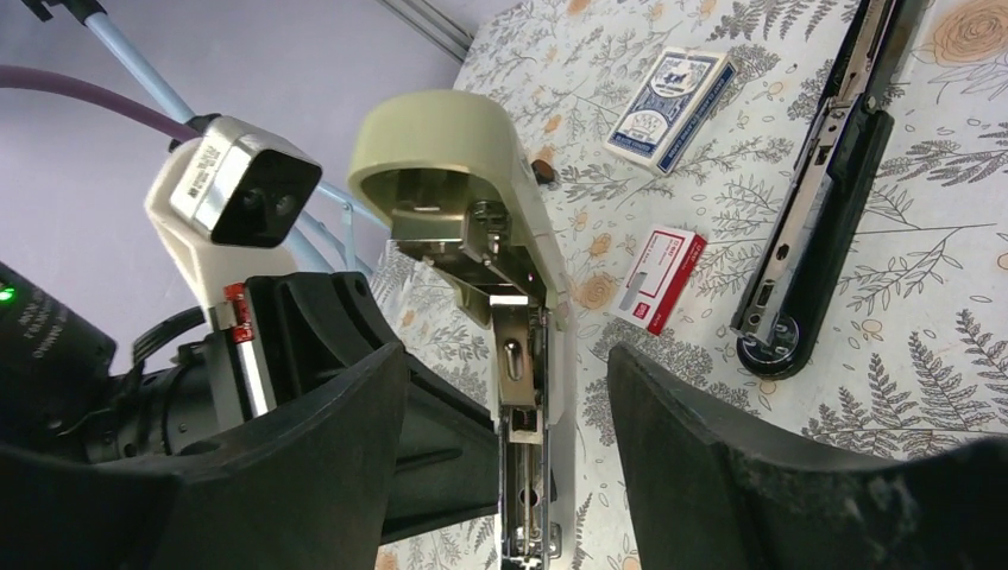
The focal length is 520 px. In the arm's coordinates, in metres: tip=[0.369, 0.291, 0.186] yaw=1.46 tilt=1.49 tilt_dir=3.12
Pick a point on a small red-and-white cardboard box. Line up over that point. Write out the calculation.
Small red-and-white cardboard box: at (673, 246)
Spot straight below the gripper: (516, 357)
Offset right in the picture ≈ -0.020 m (measured in the arm's xy plane; from this camera angle, the point appears right of the landing spot)
Offset up in the picture ≈ 0.136 m
Picture right, in the arm's axes = (cos(yaw), sin(yaw)) = (cos(1.46), sin(1.46)) = (0.111, 0.994)
Picture up, in the arm's axes = (-sin(yaw), cos(yaw)) = (-0.994, 0.111)
Move = offset right × picture right + offset up × picture up = -0.020 × (0.111, 0.994) + 0.136 × (-0.994, 0.111) = (-0.137, -0.005) m
New position = tip + move = (0.369, 0.291) + (-0.137, -0.005) = (0.232, 0.286) m
Distance to move = √((-0.137)² + (-0.005)²) = 0.137 m
Lined up already (within 0.02 m)? 0.137 ≥ 0.02, so no
